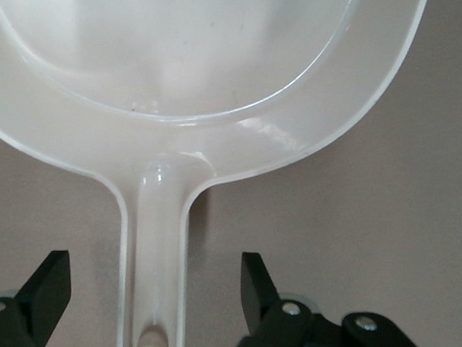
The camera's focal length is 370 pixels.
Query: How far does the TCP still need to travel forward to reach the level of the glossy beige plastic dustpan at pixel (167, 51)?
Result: approx. 4.9 cm
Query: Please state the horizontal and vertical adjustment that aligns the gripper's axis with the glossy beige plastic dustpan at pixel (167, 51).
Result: right 0.5 cm, up 10.7 cm
